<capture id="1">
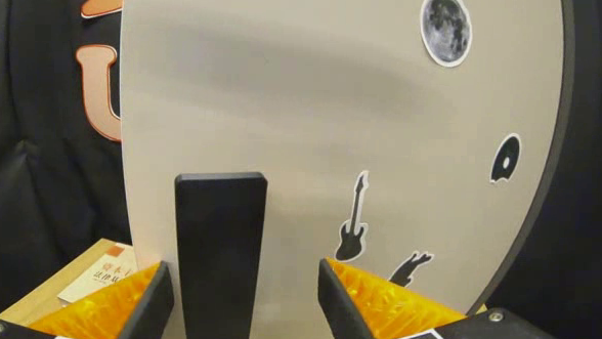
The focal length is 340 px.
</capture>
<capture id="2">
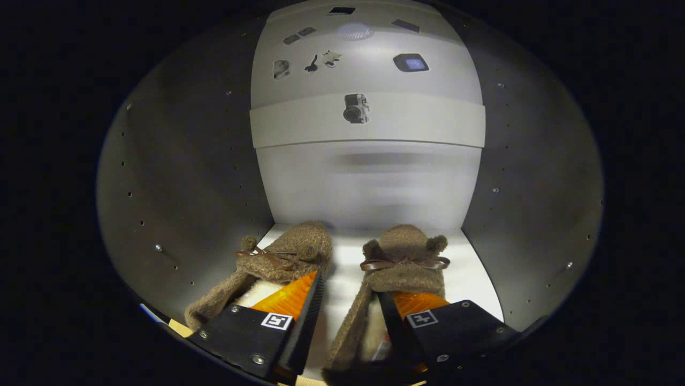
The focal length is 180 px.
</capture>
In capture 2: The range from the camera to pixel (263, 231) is 27.3 centimeters.
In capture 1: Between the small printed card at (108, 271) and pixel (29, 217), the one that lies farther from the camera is pixel (29, 217).
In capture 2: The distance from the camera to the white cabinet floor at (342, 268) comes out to 21.4 centimeters.
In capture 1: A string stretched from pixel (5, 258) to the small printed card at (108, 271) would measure 52.2 centimeters.
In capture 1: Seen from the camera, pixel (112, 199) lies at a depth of 87.4 centimeters.
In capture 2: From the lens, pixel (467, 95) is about 15.2 centimeters away.
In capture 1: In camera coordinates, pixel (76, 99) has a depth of 77.1 centimeters.
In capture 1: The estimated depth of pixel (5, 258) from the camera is 71.5 centimeters.
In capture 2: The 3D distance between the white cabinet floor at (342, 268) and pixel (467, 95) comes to 32.0 centimeters.
